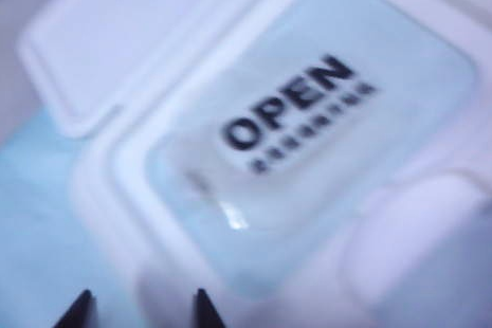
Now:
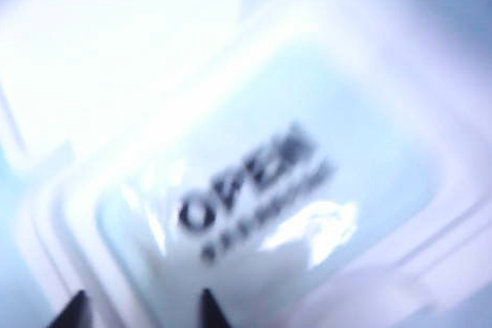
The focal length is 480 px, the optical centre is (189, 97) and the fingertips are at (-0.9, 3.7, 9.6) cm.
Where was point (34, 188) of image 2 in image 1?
[87, 149]
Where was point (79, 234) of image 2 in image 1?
[130, 182]
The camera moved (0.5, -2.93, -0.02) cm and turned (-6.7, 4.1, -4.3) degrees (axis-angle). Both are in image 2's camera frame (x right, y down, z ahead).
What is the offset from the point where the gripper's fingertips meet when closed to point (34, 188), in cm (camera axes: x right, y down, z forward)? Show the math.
Same point in image 1: (87, 149)
Lens distortion: small
With the camera's turn undone = (87, 149) rotated by (6.7, -4.1, 4.3) degrees = (50, 84)
Disparity in y = 84 - 188 = -104 px
Pixels from centre = 84 - 97 = -13 px
Depth = (focal length * move down - pixels from centre * move ahead) / disparity = (480 * (-2.93) - (-13) * (-0.02)) / (-104) = (-1406.4 - 0.26) / (-104) = -1406.66 / (-104) = 13.5 cm
Right of the camera = (x - centre x) * depth / focal length = (34 - 189) * 13.5 / 480 = -4.4 cm
Down from the camera = (y - centre y) * depth / focal length = (188 - 97) * 13.5 / 480 = 2.6 cm
Offset = (right, down, depth) - fingertips = (-4.4, 2.6, 13.5) - (-0.9, 3.7, 9.6) = (-3.5, -1.1, 3.9) cm
Is that point where the fingertips would close? no
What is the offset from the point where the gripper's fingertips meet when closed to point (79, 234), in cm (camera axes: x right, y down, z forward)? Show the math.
Same point in image 1: (130, 182)
Lens distortion: small
With the camera's turn undone = (130, 182) rotated by (6.7, -4.1, 4.3) degrees = (92, 120)
Disparity in y = 120 - 234 = -114 px
Pixels from centre = 120 - 97 = 23 px
Depth = (focal length * move down - pixels from centre * move ahead) / disparity = (480 * (-2.93) - 23 * (-0.02)) / (-114) = (-1406.4 - (-0.46)) / (-114) = -1405.94 / (-114) = 12.3 cm
Right of the camera = (x - centre x) * depth / focal length = (79 - 189) * 12.3 / 480 = -2.8 cm
Down from the camera = (y - centre y) * depth / focal length = (234 - 97) * 12.3 / 480 = 3.5 cm
Offset = (right, down, depth) - fingertips = (-2.8, 3.5, 12.3) - (-0.9, 3.7, 9.6) = (-1.9, -0.2, 2.7) cm
Is that point where the fingertips would close? no
